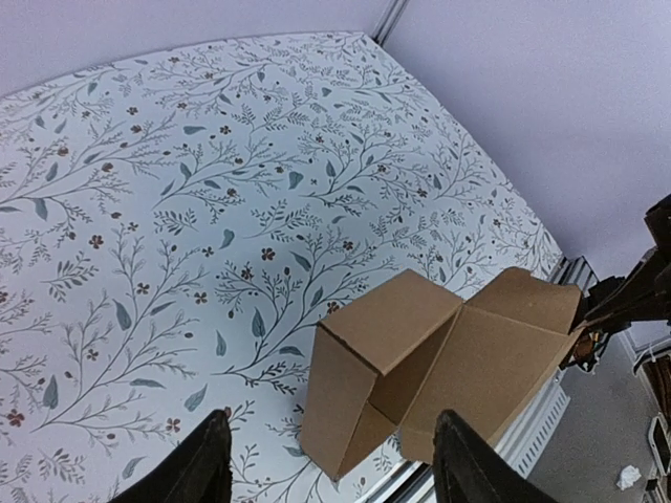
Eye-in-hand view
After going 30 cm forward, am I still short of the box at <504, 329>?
no
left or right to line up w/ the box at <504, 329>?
right
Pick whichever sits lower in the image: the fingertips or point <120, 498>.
point <120, 498>
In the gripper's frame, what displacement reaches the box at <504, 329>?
right: 12.3 cm, down: 6.5 cm, forward: 12.4 cm
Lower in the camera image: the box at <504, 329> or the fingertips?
the fingertips
